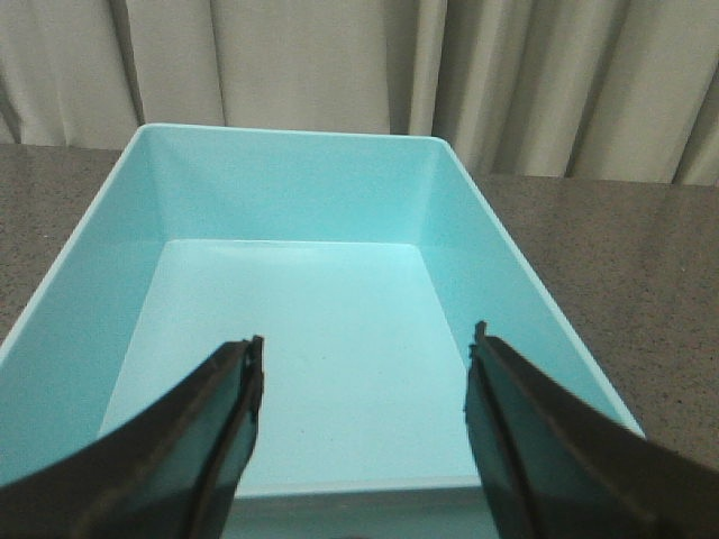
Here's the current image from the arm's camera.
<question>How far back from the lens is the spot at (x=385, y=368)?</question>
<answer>0.359 m.</answer>
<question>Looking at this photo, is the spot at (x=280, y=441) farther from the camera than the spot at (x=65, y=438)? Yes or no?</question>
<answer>Yes.</answer>
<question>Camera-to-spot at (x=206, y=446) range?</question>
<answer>0.087 m.</answer>
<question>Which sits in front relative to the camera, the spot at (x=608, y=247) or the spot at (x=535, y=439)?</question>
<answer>The spot at (x=535, y=439).</answer>
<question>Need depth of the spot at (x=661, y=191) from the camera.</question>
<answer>0.655 m.</answer>
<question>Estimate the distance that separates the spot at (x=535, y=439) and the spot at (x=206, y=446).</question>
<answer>0.051 m.</answer>
